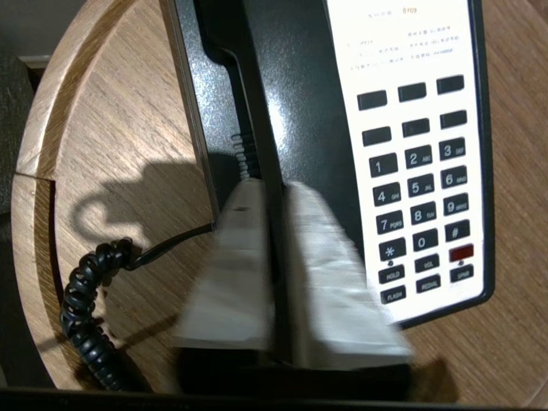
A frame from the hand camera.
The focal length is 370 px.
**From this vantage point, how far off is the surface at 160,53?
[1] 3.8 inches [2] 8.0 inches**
2

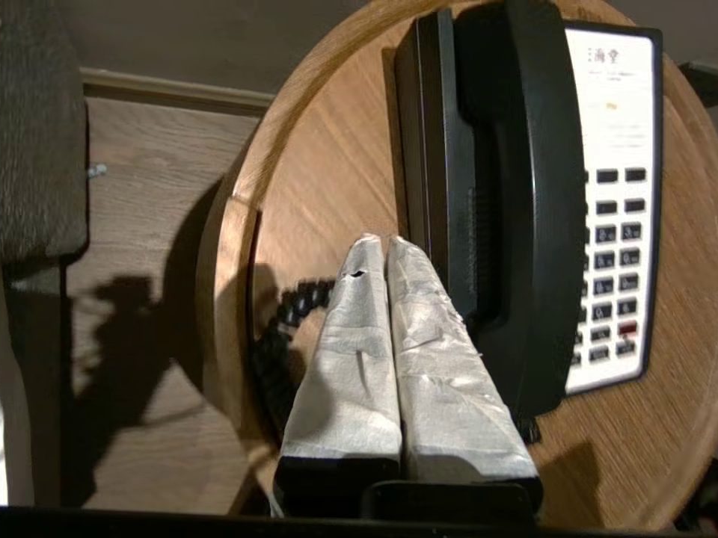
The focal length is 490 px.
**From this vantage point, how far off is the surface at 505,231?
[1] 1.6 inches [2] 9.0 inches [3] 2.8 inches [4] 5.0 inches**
2

